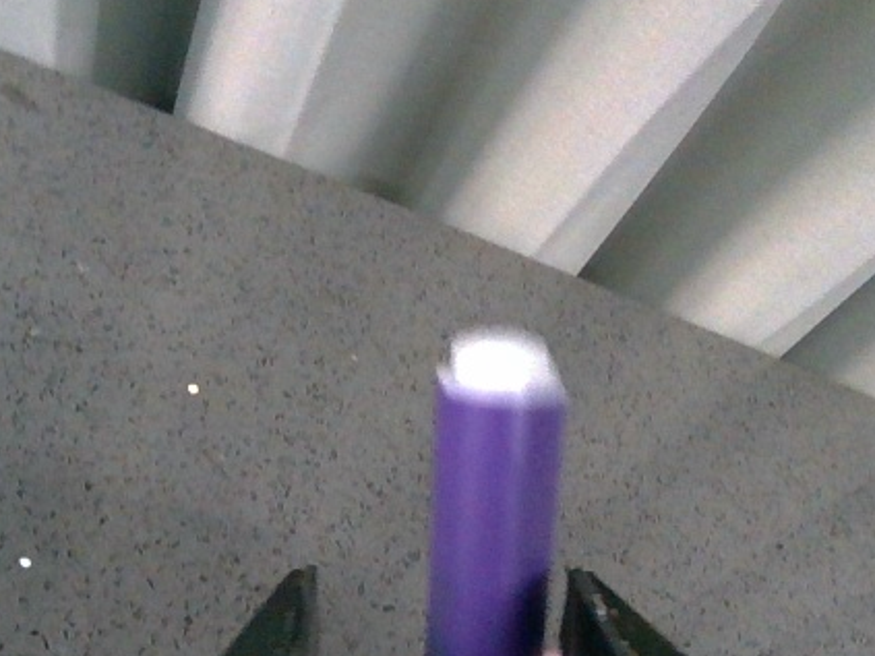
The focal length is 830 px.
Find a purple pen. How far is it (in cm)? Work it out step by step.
Pixel: (503, 404)
Edges: (429, 619), (543, 625)
Size in pixels = √((543 − 429)² + (625 − 619)²) = 114 px
Actual size ≈ 1.3 cm
Distance from the camera = focal length × actual size / size in pixels = 830 × 1.3 / 114 = 9.5 cm
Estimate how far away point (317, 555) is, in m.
0.23
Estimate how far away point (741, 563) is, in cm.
30.8
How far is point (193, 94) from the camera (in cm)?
34.5
